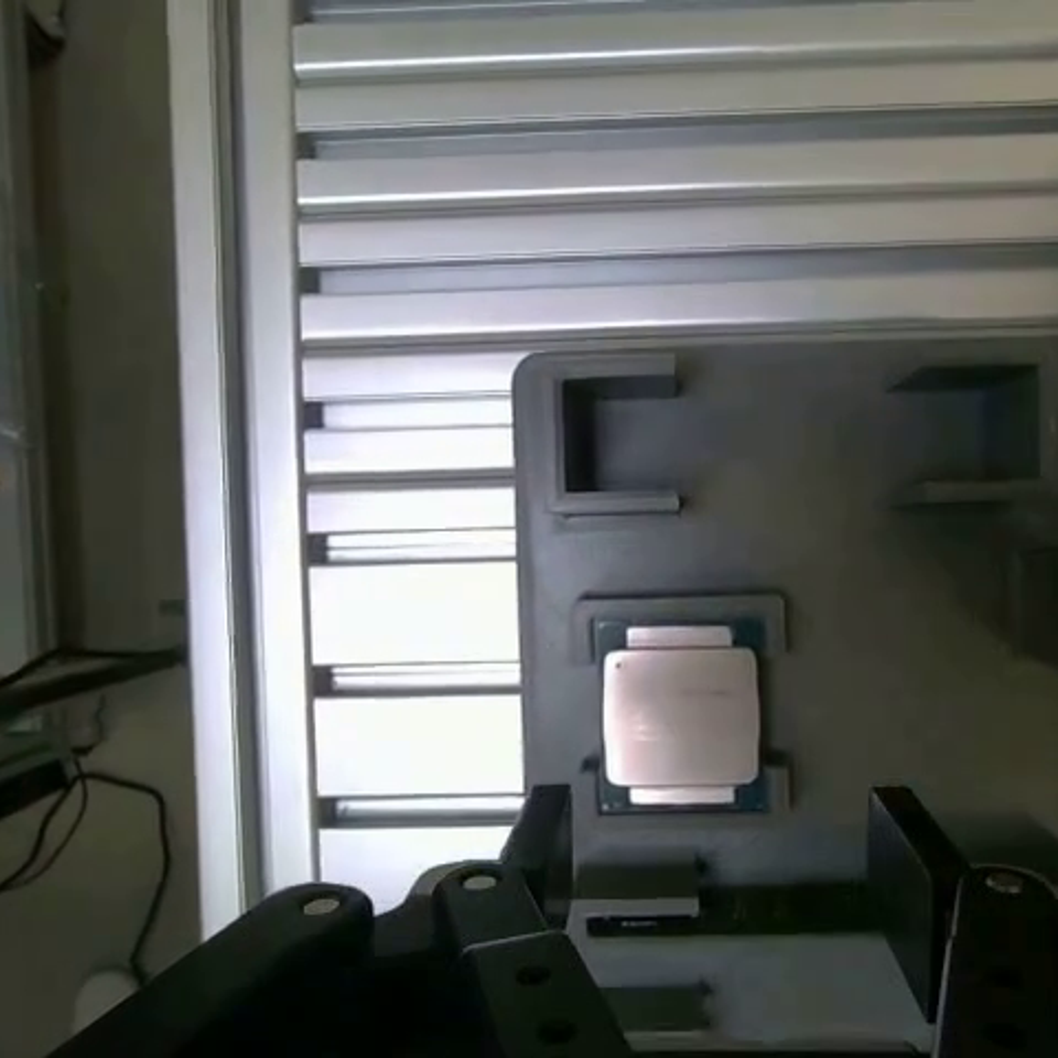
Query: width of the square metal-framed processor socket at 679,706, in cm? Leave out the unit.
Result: 4.2
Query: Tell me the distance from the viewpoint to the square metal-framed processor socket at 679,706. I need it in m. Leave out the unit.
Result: 0.233
